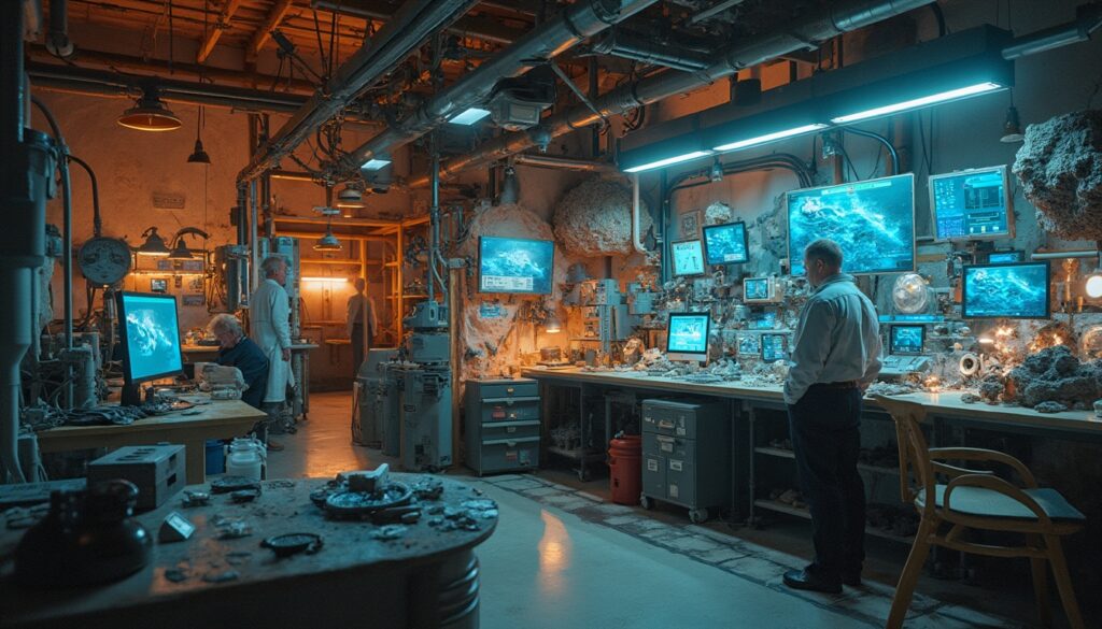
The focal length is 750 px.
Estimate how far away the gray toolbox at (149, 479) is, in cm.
204.9
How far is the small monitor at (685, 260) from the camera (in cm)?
668.8
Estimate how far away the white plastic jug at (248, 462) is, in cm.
304.9
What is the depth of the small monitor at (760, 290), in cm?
601.2
